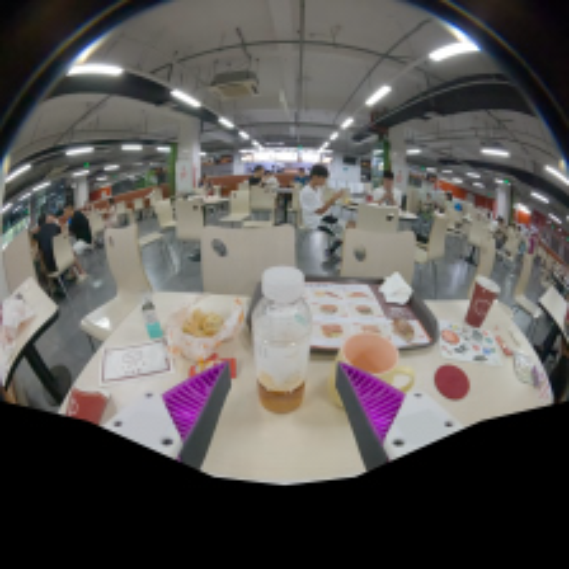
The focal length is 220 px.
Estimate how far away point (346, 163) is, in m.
6.927
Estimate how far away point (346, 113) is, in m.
4.970
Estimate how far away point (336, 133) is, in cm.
607.6
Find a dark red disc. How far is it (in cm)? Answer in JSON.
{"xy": [450, 382], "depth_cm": 29.1}
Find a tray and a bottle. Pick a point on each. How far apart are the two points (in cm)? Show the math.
Tray: at (422, 311), depth: about 46.5 cm
Bottle: at (280, 321), depth: about 21.5 cm
Offset across the image: about 34.3 cm
Depth offset = 46.5 - 21.5 = 25.0 cm
Distance = sqrt(offset across the image^2 + depth offset^2) = sqrt(34.3^2 + 25.0^2) = 42.4 cm
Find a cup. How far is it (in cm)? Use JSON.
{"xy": [374, 354], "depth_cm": 30.8}
